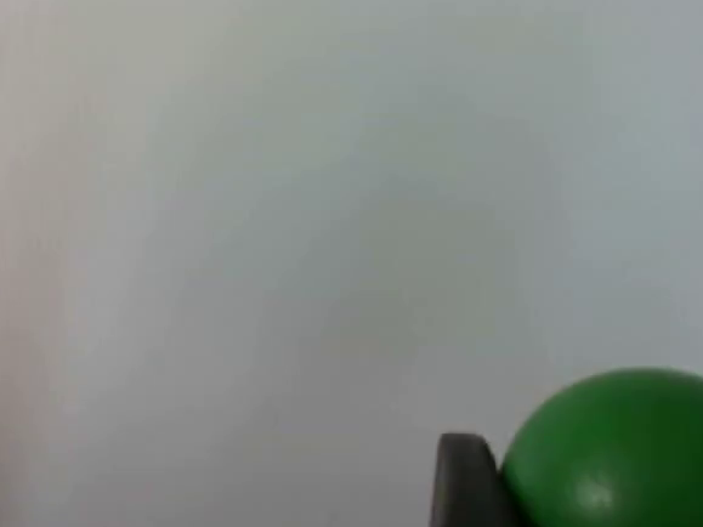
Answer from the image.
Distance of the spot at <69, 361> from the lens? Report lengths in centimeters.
It's about 19.2 centimeters away.
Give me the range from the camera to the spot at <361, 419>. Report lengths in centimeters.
The camera is 19.0 centimeters from the spot at <361, 419>.
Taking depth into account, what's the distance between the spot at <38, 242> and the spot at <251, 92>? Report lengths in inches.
Approximately 2.7 inches.
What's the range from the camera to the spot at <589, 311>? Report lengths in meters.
0.191 meters, roughly.
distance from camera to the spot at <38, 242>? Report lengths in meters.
Around 0.195 meters.
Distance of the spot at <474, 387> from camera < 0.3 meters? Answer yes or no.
Yes.
